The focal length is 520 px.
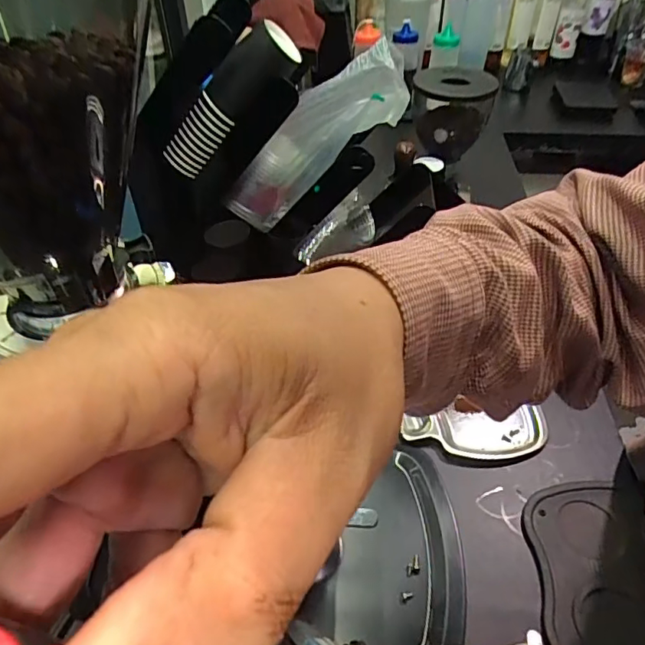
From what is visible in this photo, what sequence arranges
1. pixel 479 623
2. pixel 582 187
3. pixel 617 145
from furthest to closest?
pixel 617 145, pixel 479 623, pixel 582 187

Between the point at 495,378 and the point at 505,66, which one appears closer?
the point at 495,378

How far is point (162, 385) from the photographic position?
0.293 ft

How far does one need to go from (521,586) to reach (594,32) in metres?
1.51

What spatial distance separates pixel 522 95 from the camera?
4.611ft

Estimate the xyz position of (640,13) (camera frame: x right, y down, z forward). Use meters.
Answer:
(0.861, -0.836, 1.410)

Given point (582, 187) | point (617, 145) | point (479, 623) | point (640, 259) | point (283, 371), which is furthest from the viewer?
point (617, 145)

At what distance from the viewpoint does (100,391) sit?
0.265 ft

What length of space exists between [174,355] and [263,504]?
0.03 m

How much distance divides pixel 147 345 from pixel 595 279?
0.26 meters

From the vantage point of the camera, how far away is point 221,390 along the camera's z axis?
3.85 inches

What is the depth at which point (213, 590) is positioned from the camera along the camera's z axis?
0.267 feet

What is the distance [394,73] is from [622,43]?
1.29 metres

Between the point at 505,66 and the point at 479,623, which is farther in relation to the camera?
the point at 505,66

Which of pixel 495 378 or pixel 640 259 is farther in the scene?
pixel 640 259

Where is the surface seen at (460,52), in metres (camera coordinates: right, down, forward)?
(0.327, -0.639, 1.235)

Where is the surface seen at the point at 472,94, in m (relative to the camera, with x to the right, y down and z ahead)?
(0.272, -0.414, 0.947)

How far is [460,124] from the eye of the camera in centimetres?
99.2

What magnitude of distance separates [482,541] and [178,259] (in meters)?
0.60

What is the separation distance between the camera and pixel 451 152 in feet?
3.37

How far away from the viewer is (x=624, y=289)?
0.29m

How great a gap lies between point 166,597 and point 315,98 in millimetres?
512

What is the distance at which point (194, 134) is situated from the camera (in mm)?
594
